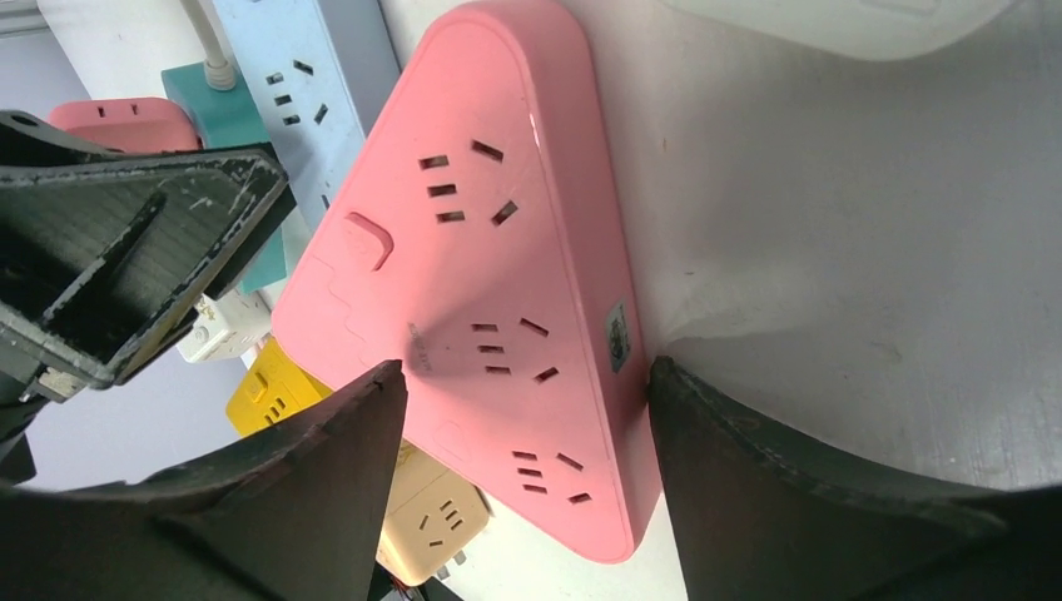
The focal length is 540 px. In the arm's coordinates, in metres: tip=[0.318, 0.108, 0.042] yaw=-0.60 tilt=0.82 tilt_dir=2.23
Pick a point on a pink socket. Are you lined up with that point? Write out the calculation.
Pink socket: at (526, 251)
Where the gripper would land if lowered vertically: (519, 364)
Gap right in the picture ~ 0.009 m
Gap up in the picture ~ 0.042 m
Picture right, in the arm's axes = (cos(yaw), sin(yaw)) = (cos(-0.60), sin(-0.60)) = (0.825, -0.565)
Picture up, in the arm's axes = (-sin(yaw), cos(yaw)) = (0.565, 0.825)
Move = gap right * picture right + gap up * picture up = 0.009 * (0.825, -0.565) + 0.042 * (0.565, 0.825) = (0.031, 0.030) m
New position = tip + move = (0.318, 0.108) + (0.031, 0.030) = (0.349, 0.138) m
Distance to move = sqrt(0.031**2 + 0.030**2) = 0.043 m
Lined up (within 0.02 m)? 0.043 >= 0.02, so no
